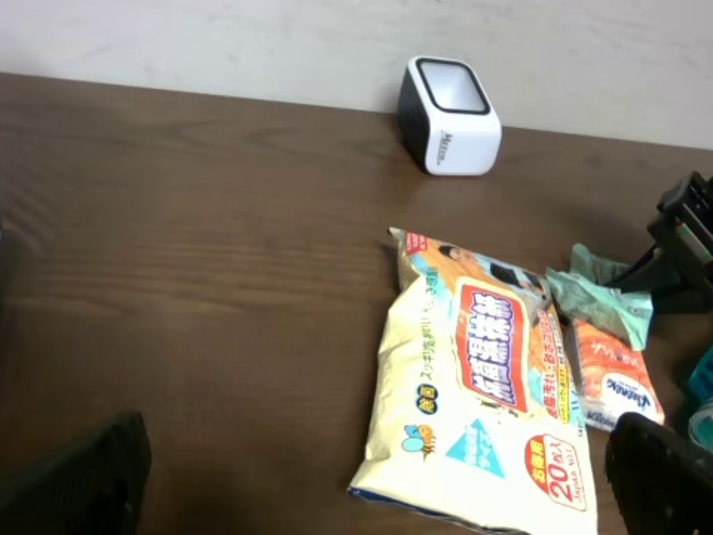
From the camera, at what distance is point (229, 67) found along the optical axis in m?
0.542

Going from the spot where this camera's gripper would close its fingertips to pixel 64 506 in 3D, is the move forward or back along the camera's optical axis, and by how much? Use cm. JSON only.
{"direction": "back", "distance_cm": 2.3}

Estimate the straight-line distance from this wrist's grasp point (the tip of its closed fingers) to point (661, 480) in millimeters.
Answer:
51

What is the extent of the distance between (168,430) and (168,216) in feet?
0.602

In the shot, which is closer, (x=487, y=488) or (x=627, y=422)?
(x=627, y=422)

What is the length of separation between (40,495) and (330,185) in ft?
1.320

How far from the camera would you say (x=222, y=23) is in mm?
512

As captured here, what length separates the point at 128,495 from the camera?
0.090 meters

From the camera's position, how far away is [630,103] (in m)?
0.674

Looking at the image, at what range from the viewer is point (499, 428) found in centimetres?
24.6

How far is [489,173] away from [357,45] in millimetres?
210

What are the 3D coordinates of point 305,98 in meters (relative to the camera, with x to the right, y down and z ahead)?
(-0.061, -0.202, 0.582)

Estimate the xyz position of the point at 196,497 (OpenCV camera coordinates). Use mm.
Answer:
(-74, 106, 224)

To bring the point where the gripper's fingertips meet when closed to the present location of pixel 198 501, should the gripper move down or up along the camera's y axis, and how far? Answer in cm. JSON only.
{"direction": "down", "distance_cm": 7.3}

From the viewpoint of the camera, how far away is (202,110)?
20.49 inches

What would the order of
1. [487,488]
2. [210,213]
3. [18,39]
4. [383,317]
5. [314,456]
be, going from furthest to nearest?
[18,39] > [210,213] > [383,317] > [314,456] > [487,488]

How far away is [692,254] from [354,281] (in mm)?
226

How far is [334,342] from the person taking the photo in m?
0.311

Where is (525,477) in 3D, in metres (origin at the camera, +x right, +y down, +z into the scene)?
(0.083, 0.103, 0.232)

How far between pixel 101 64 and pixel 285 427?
1.505 feet

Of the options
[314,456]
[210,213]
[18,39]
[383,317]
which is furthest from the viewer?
[18,39]

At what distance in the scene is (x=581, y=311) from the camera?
32.4 centimetres

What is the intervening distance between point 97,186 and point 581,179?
1.702 ft

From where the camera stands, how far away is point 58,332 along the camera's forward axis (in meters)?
0.277

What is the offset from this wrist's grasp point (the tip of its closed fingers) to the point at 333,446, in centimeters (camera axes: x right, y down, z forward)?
(-1.5, 6.1, 16.1)

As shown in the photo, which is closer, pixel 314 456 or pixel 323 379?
pixel 314 456

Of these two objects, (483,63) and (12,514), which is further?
(483,63)
